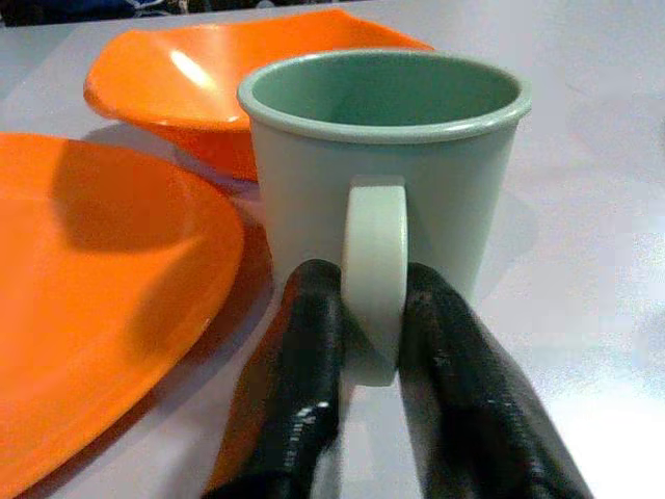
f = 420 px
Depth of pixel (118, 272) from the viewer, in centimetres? 16.5 centimeters.
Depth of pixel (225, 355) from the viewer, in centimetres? 13.9 centimeters.
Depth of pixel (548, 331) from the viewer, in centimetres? 14.4 centimeters.
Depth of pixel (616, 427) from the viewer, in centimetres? 11.8 centimeters.
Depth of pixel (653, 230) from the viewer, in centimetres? 18.3 centimeters.
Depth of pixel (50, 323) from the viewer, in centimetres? 14.5 centimeters.
